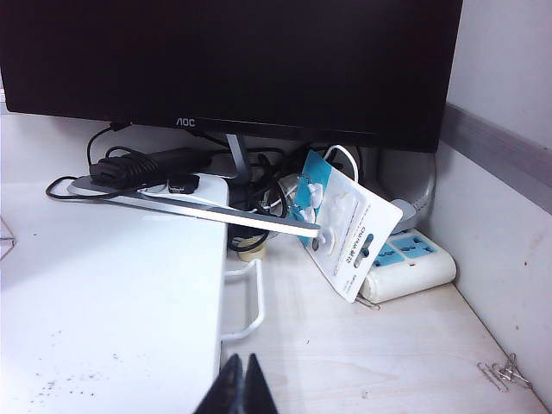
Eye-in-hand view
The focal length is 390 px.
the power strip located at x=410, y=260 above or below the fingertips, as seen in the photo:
above
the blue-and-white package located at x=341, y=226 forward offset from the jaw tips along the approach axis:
11 inches
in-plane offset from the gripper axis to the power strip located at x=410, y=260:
right by 5 inches, down by 7 inches
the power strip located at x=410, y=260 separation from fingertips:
13 inches
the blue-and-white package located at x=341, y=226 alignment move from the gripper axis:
right by 3 inches, down by 6 inches
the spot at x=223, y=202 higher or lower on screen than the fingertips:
higher
